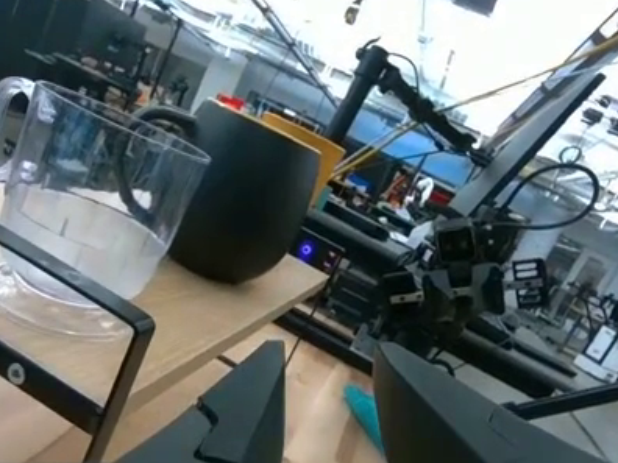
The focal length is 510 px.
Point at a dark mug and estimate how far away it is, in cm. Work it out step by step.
Pixel: (247, 208)
Edge pixels: (178, 261), (242, 114)
Size in the image = sqrt((242 - 178)^2 + (261 - 114)^2) = 160 px
Physical size: about 10.6 cm
Distance from the camera = focal length * physical size / size in the image = 510 * 10.6 / 160 = 33.8 cm
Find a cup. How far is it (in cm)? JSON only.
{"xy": [102, 175], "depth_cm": 19.5}
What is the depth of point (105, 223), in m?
0.201
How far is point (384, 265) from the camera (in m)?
1.117
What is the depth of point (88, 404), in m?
0.162
